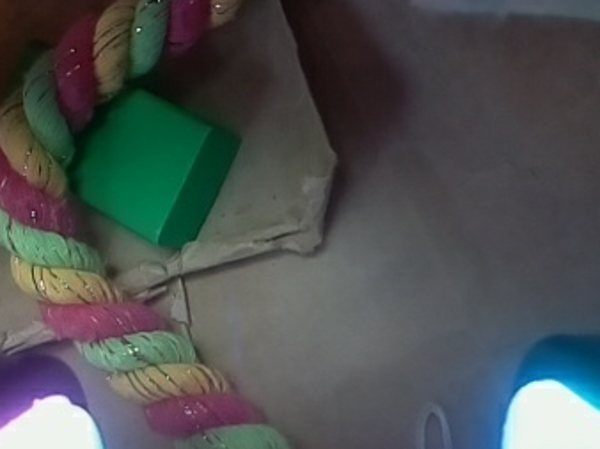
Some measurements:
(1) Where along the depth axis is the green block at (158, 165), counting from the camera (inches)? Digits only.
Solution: 4.9
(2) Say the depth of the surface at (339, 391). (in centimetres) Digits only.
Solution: 12.6
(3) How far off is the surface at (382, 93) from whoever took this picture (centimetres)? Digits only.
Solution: 12.6
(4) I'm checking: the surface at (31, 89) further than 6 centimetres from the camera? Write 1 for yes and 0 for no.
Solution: 1
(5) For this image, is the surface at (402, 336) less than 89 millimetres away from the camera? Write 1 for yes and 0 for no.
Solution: 0
